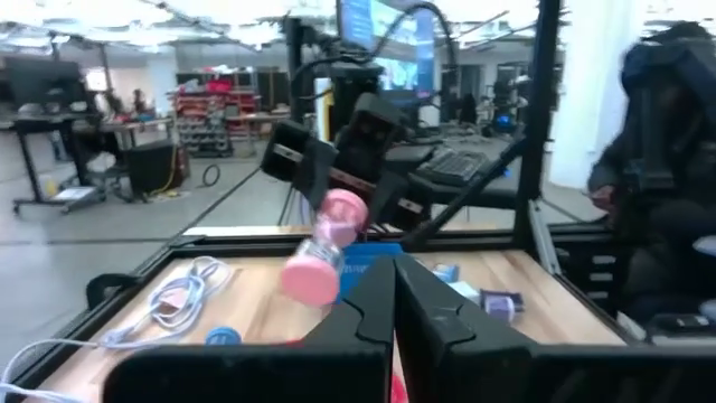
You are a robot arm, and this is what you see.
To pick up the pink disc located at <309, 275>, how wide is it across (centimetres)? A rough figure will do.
My estimate is 4 cm.
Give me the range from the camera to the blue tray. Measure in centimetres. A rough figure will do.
Somewhere near 64 cm.
